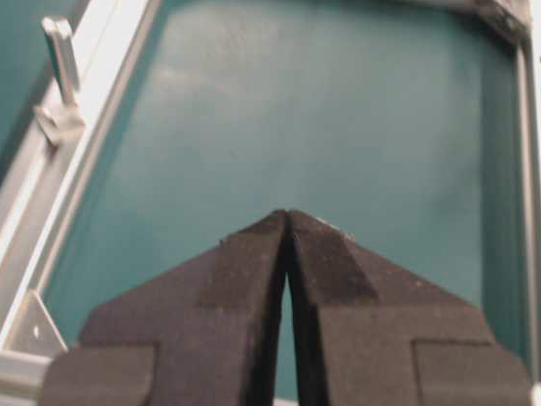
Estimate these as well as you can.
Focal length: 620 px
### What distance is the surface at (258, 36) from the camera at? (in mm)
roughly 411mm

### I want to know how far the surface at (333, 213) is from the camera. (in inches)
roughly 13.6in

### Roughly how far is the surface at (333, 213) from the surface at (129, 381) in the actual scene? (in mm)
roughly 281mm

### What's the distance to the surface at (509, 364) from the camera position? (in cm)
roughly 7.2cm

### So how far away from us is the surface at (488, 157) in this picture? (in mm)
roughly 377mm

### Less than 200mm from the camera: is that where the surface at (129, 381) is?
yes

